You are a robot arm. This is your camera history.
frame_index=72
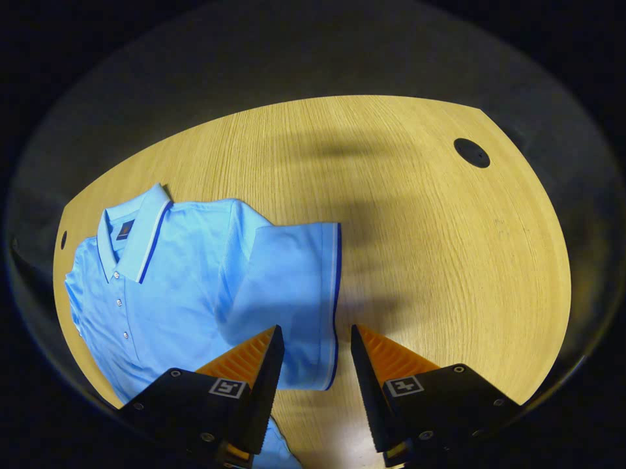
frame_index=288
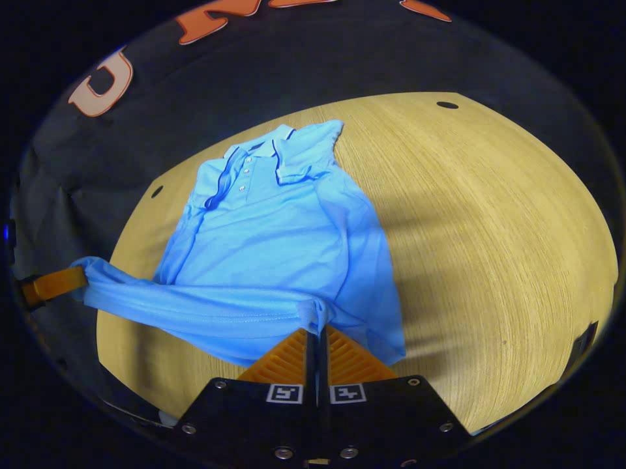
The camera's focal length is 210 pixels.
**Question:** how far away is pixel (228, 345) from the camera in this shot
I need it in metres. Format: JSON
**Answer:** {"value_m": 0.151}

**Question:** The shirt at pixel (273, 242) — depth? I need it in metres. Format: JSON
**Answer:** {"value_m": 0.208}

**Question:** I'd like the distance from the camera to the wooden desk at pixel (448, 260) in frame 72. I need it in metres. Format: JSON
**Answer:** {"value_m": 0.143}

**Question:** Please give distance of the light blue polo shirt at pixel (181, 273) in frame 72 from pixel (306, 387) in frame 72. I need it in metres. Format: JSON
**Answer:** {"value_m": 0.147}

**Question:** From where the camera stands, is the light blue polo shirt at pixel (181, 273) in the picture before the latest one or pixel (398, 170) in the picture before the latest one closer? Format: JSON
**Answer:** {"value": "light blue polo shirt at pixel (181, 273) in the picture before the latest one"}

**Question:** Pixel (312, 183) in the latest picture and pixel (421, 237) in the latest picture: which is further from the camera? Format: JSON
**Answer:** {"value": "pixel (312, 183) in the latest picture"}

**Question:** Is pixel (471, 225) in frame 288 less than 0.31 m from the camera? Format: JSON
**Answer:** {"value": true}

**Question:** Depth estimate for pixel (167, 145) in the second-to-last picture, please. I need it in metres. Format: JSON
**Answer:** {"value_m": 0.240}

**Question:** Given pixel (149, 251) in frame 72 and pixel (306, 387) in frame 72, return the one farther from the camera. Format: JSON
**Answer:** {"value": "pixel (149, 251) in frame 72"}

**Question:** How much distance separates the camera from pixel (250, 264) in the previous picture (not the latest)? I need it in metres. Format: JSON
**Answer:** {"value_m": 0.156}

